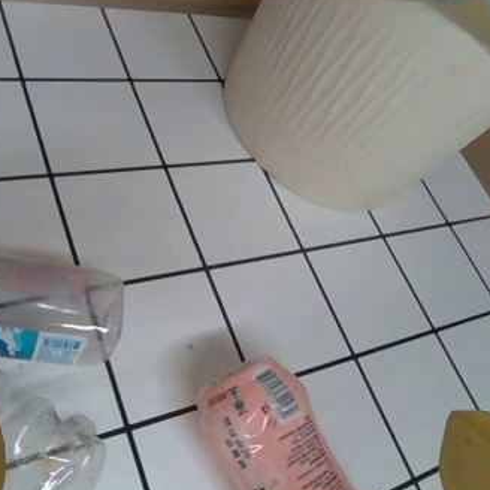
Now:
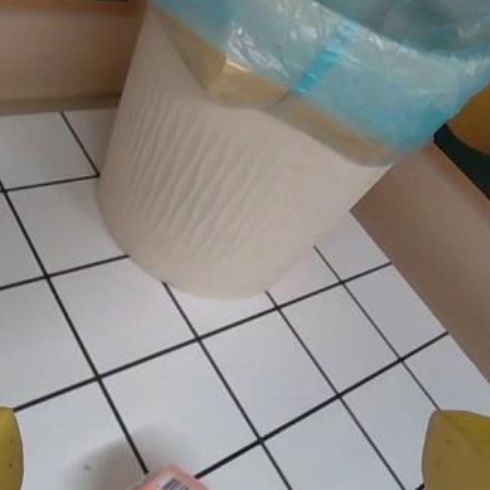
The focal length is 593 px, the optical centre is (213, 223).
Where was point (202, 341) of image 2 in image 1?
[307, 253]
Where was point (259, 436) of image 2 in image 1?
[353, 352]
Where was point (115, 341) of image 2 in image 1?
[225, 238]
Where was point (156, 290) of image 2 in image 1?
[268, 198]
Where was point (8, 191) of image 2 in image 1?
[134, 82]
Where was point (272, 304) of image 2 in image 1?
[378, 231]
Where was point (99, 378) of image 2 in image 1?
[207, 269]
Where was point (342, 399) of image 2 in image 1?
[438, 335]
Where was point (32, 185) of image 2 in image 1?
[157, 80]
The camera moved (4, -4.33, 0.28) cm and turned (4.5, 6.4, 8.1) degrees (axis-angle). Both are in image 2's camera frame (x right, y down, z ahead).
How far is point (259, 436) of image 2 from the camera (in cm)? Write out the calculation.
Same point in image 1: (353, 352)
Lens distortion: small
Corrected for the turn = (353, 352) rotated by (-4.5, -6.4, -8.1) degrees = (307, 382)
Parallax in y = 382 - 436 = -54 px
Pixels from centre = 382 - 223 = 159 px
Depth = (focal length × move down - pixels from centre × move ahead) / parallax = (593 × (-4.33) - 159 × 0.28) / (-54) = (-2567.69 - 44.52) / (-54) = -2612.21 / (-54) = 48.4 cm
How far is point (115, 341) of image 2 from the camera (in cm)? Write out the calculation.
Same point in image 1: (225, 238)
Lens distortion: small
Corrected for the turn = (225, 238) rotated by (-4.5, -6.4, -8.1) degrees = (164, 288)
Parallax in y = 288 - 341 = -53 px
Pixels from centre = 288 - 223 = 65 px
Depth = (focal length × move down - pixels from centre × move ahead) / parallax = (593 × (-4.33) - 65 × 0.28) / (-53) = (-2567.69 - 18.2) / (-53) = -2585.89 / (-53) = 48.8 cm
